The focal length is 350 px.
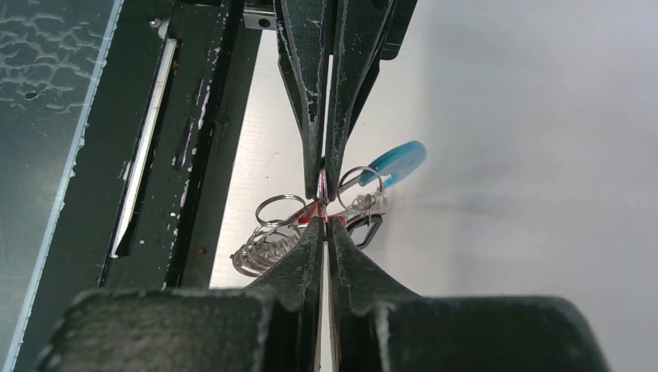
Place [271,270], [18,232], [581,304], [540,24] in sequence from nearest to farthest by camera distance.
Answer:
[271,270] < [581,304] < [18,232] < [540,24]

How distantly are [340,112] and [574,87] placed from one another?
0.331 m

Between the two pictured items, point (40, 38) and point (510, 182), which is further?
point (40, 38)

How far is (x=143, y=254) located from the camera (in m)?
0.327

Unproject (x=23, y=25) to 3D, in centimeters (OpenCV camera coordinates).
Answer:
(-33.4, -17.6, 37.6)

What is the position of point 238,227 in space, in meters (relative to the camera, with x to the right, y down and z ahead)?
(-0.087, 0.040, 0.331)

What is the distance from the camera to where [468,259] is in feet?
1.040

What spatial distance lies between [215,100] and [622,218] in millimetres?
414

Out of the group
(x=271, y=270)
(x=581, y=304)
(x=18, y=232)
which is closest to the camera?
(x=271, y=270)

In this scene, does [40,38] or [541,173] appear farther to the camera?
[40,38]

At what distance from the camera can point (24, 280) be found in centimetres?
32.8

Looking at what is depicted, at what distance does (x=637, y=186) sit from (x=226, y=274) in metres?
0.397

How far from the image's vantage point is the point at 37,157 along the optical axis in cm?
34.8

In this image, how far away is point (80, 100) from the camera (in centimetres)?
35.7

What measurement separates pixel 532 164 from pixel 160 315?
0.368 meters

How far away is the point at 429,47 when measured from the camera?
0.358 metres

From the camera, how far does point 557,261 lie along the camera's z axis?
0.314 m

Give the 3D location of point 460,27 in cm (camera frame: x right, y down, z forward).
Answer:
(13.8, -16.7, 36.1)

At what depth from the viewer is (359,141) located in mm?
342

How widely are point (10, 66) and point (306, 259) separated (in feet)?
1.493

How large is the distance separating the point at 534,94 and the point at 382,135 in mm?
160

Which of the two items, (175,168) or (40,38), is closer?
(175,168)

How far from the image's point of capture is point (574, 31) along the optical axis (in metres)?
0.356
